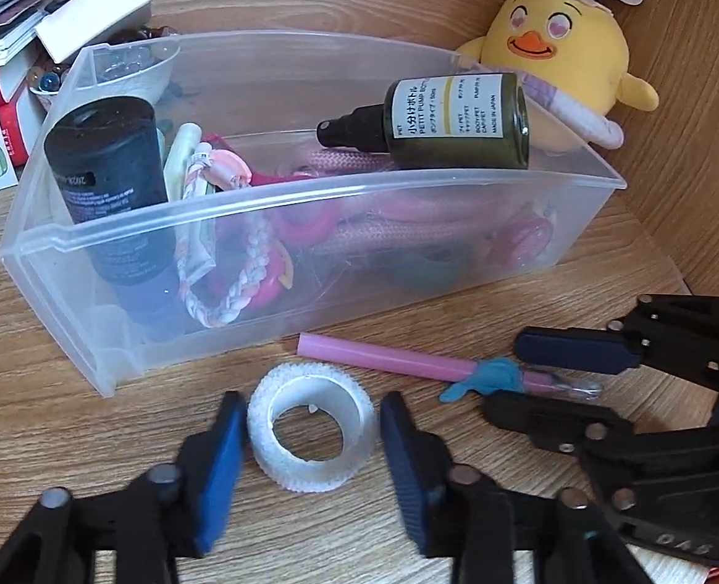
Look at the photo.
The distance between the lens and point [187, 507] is 64 mm.
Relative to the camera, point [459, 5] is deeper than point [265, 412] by 203 mm.
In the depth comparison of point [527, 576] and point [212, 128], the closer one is point [527, 576].
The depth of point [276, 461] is 94 mm.
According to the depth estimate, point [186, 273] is 89 mm from the camera.
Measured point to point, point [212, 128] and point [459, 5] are 296 mm apart.
